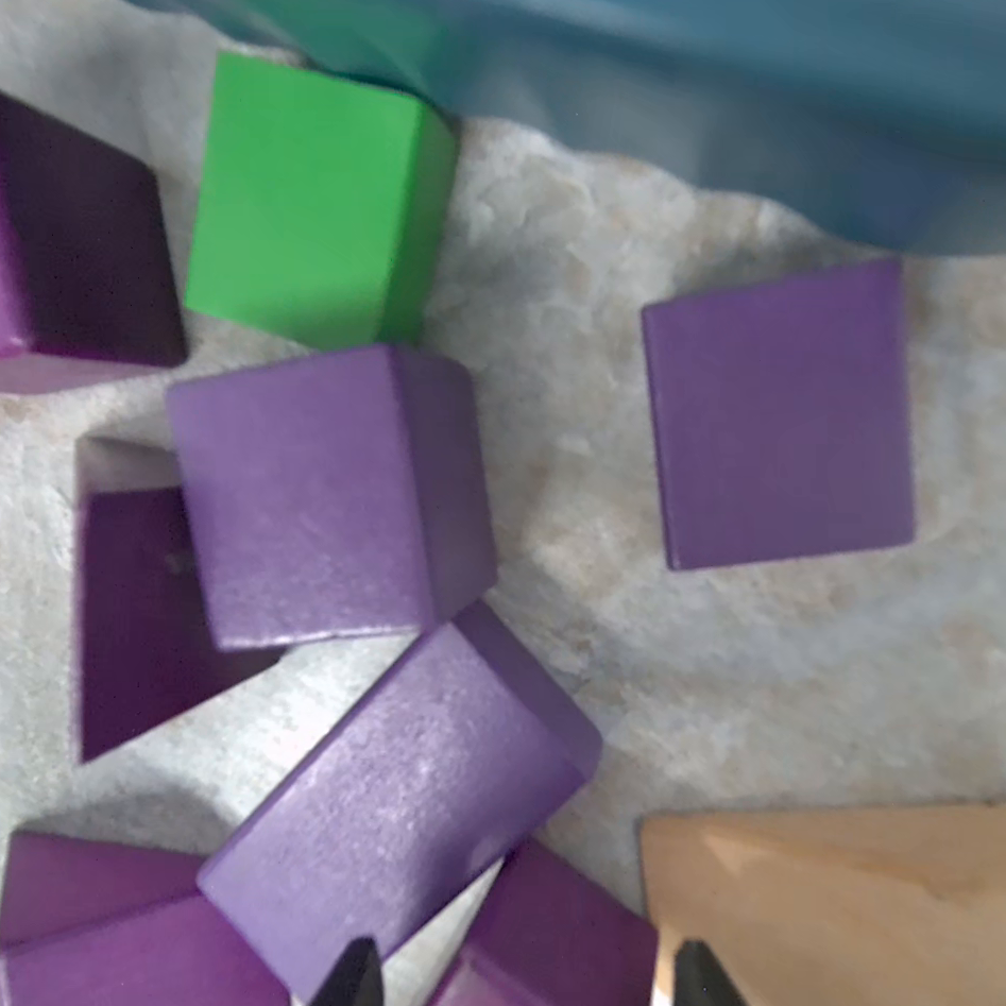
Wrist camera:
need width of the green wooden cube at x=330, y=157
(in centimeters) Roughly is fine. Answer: Probably around 3 centimeters.
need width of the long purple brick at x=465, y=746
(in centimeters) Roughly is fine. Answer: Probably around 3 centimeters.
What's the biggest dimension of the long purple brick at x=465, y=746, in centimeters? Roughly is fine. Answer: 6 centimeters.
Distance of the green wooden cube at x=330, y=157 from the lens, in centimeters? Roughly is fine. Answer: 9 centimeters or so.
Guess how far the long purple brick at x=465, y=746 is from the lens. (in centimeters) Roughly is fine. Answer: Roughly 9 centimeters from the viewpoint.
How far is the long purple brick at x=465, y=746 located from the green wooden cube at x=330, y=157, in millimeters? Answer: Straight line: 70 millimeters.
